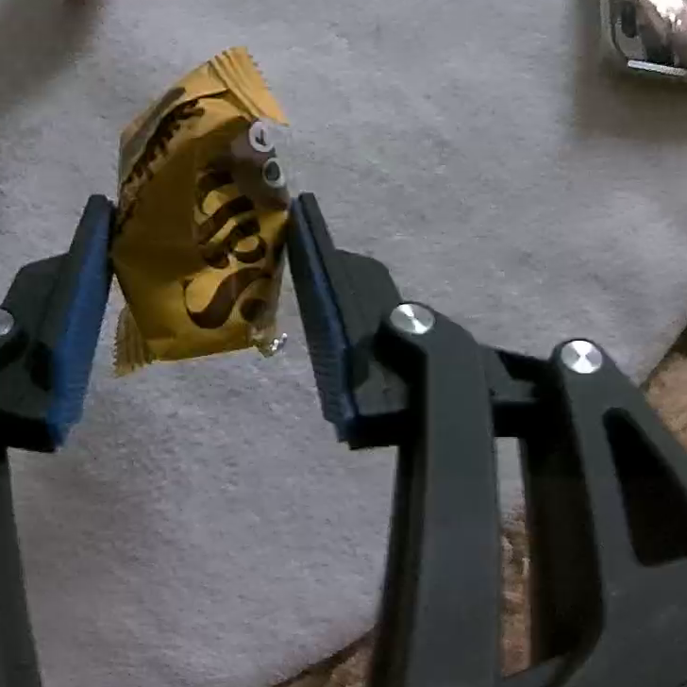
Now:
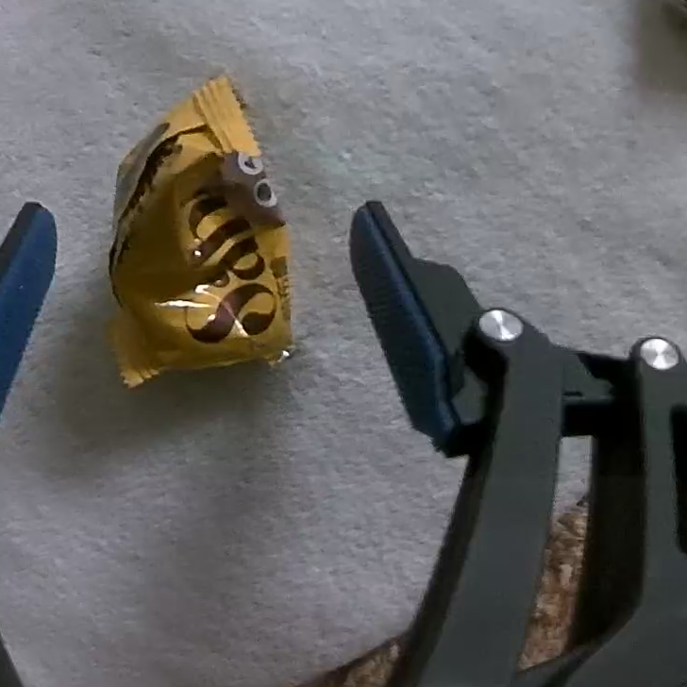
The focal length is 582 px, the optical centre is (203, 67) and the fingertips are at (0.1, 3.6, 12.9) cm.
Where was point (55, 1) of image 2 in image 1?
[66, 72]
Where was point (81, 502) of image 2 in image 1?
[84, 509]
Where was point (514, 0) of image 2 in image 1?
[465, 67]
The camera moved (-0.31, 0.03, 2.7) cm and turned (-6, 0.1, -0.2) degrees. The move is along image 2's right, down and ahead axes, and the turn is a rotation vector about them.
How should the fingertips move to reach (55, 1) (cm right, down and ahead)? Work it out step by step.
Match in image 1: (66, 72)
Lens distortion: small
Without the rotation = (66, 72) rotated by (6, -0.1, 0.2) degrees = (64, 10)
Parallax in x = 64 − 55 = 9 px, too small to triangulate
Estimated depth ≈ 19.6 cm
Right of the camera = (x − centre x) × depth ÷ focal length = (55 − 203) × 19.6 ÷ 582 = -5.0 cm
Down from the camera = (y − centre y) × depth ÷ focal length = (1 − 67) × 19.6 ÷ 582 = -2.2 cm
From the fingertips = (right, down, depth) − fingertips = (-5.0, -2.2, 19.6) − (0.1, 3.6, 12.9) = (-5.1, -5.8, 6.7) cm
Would closing now pinch that exact spot? no
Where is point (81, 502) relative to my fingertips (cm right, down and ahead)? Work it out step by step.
Match in image 1: (84, 509)
Lens distortion: too large to triangulate
Estimated depth ≈ 12.4 cm
Right of the camera ≈ -3.4 cm
Down from the camera ≈ 12.0 cm
From the fingertips = (right, down, depth) − fingertips = (-3.4, 12.0, 12.4) − (0.1, 3.6, 12.9) = (-3.5, 8.4, -0.5) cm
Would closing now pinch that exact spot? no
